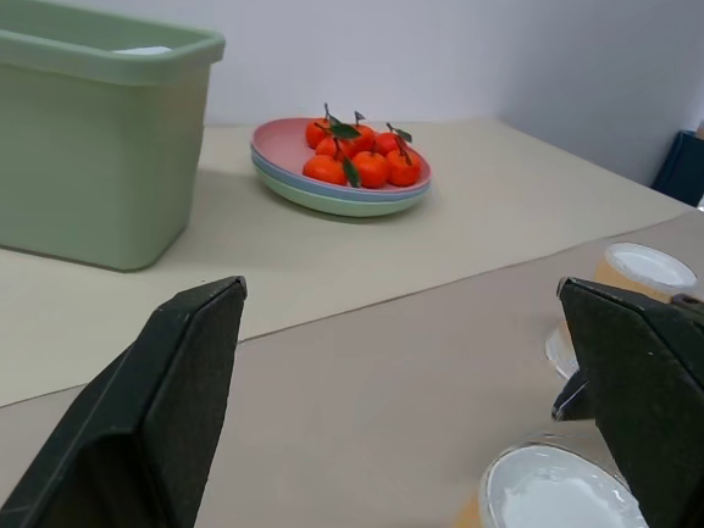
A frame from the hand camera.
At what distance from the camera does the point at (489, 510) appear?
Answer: 0.142 meters.
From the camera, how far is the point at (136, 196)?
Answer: 0.322 meters.
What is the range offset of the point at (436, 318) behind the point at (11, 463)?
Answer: 0.143 meters.
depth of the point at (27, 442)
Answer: 0.216 meters.
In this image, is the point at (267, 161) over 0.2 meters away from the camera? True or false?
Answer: True.
